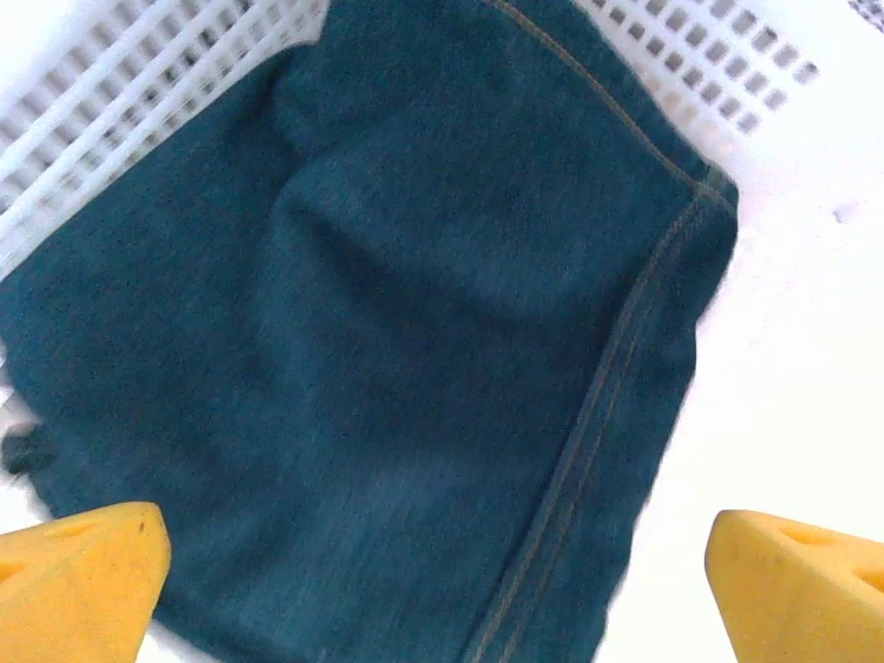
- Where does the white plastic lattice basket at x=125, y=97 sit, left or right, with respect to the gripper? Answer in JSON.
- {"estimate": "left"}
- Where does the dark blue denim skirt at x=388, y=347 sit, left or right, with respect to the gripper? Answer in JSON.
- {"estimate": "left"}
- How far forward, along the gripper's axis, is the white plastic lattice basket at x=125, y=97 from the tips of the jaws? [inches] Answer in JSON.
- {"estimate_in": 5.3}
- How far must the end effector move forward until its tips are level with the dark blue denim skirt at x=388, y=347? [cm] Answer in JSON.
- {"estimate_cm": 10.6}
